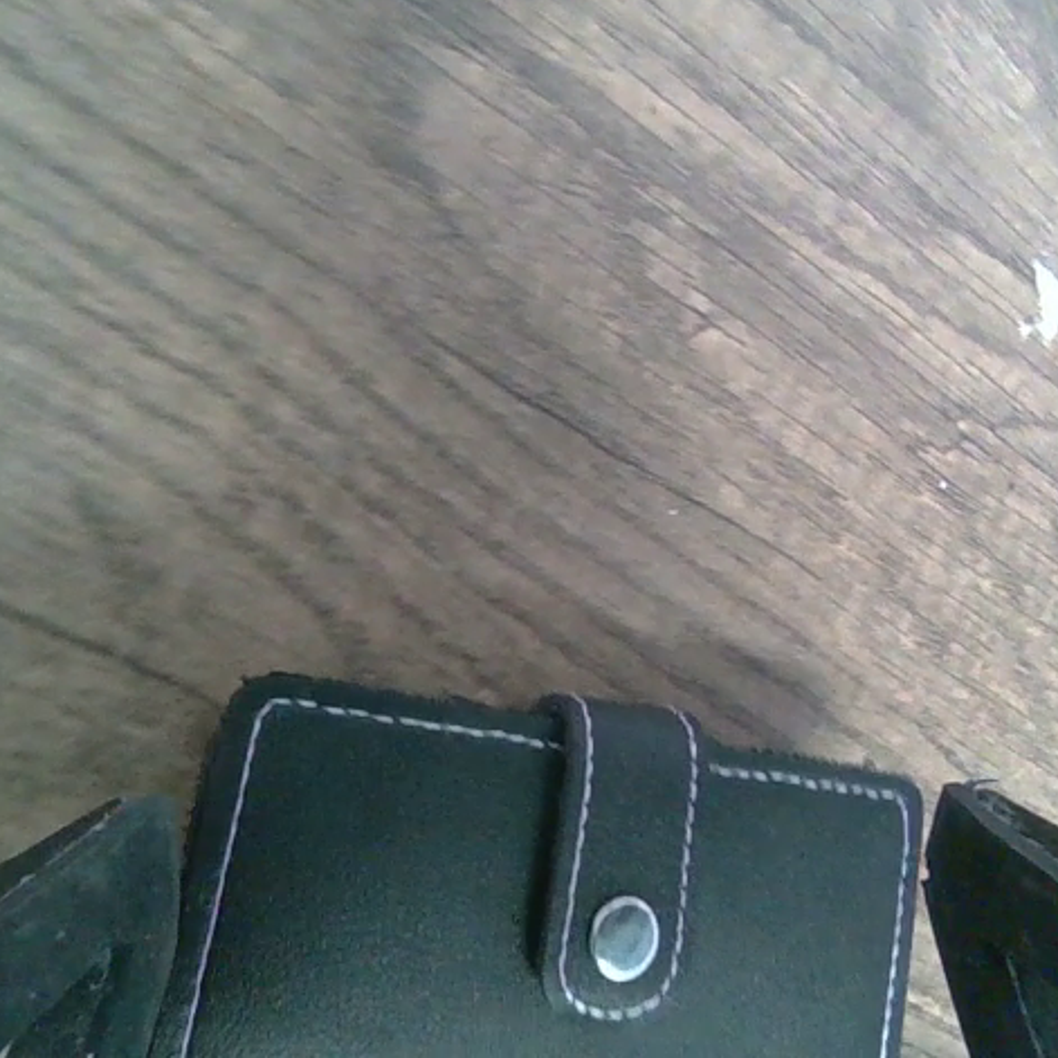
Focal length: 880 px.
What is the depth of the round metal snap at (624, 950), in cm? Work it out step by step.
Physical size ≈ 1.0 cm
Endpoints: (624, 897), (624, 982)
Size in the image = 982 − 897 = 85 px
Distance = focal length × physical size / size in the image = 880 × 1.0 / 85 = 10.4 cm
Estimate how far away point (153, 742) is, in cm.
11.1
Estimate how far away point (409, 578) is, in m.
0.125
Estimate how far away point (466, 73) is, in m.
0.130
